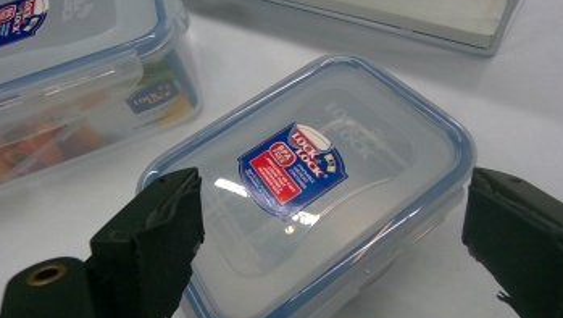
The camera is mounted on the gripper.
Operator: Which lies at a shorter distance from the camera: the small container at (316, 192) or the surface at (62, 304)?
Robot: The surface at (62, 304)
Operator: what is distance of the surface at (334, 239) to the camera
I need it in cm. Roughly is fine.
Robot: 12 centimeters
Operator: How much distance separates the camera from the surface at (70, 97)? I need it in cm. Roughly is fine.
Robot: 20 centimeters
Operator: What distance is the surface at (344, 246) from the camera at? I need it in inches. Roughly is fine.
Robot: 5 inches
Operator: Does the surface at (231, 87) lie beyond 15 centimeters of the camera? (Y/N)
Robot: Y
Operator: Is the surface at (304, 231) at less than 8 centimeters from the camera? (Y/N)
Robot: N
